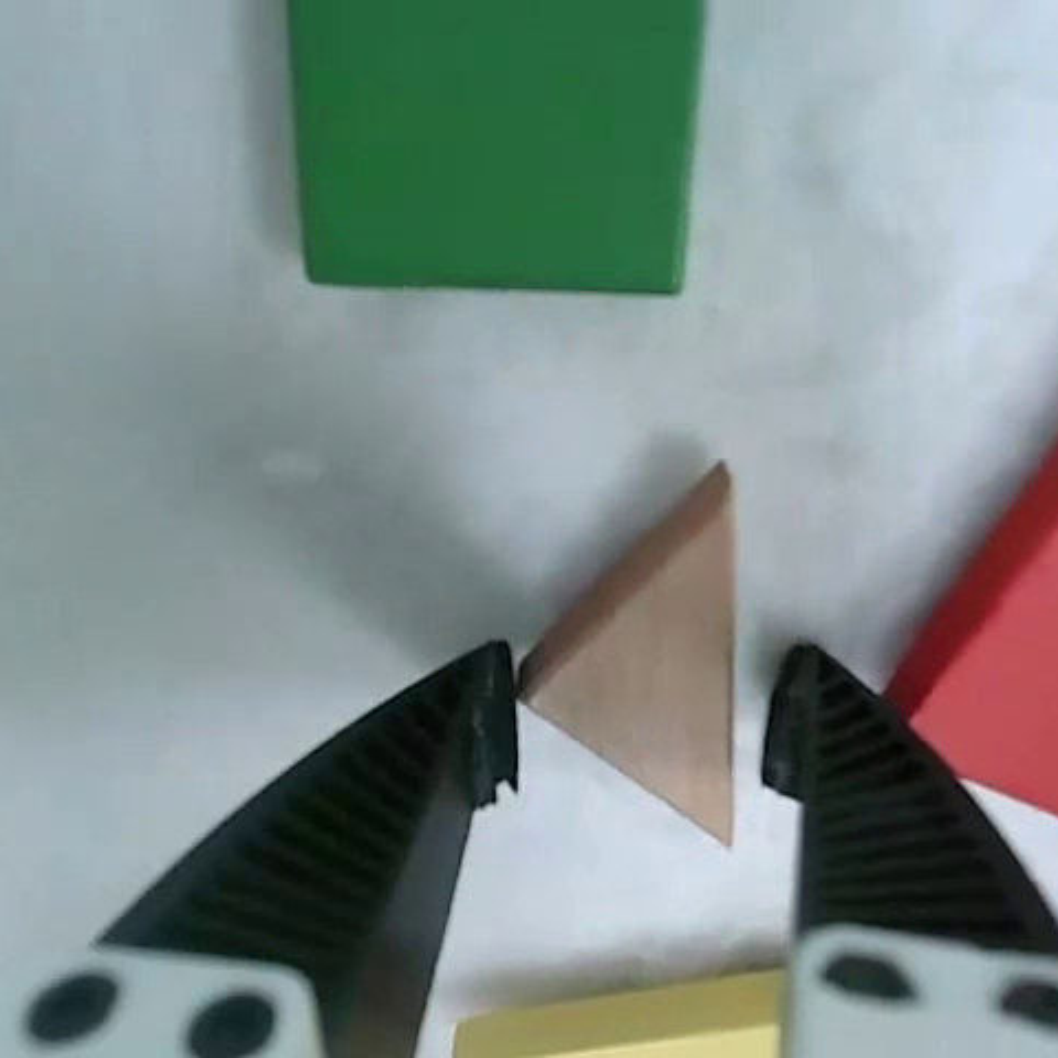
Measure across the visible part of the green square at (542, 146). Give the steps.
Physical span ≈ 3.5 cm
Edges: (298, 146), (691, 146)
Span in pixels = 691 − 298 = 393 px
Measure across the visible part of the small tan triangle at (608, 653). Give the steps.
Physical span ≈ 2.4 cm
Edges: (532, 653), (732, 653)
Span in pixels = 732 − 532 = 200 px
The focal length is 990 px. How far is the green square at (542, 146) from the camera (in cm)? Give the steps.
Distance from the camera = focal length × physical span ÷ span in pixels = 990 × 3.5 ÷ 393 = 8.8 cm
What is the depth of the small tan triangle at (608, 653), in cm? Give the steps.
Distance from the camera = focal length × physical span ÷ span in pixels = 990 × 2.4 ÷ 200 = 11.9 cm
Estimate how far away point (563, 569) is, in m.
0.118
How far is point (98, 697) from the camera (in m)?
0.129
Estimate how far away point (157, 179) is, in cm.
9.9
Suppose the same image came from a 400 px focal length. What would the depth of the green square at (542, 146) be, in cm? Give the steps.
Distance from the camera = focal length × physical span ÷ span in pixels = 400 × 3.5 ÷ 393 = 3.6 cm
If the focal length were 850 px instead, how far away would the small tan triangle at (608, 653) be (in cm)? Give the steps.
Distance from the camera = focal length × physical span ÷ span in pixels = 850 × 2.4 ÷ 200 = 10.2 cm
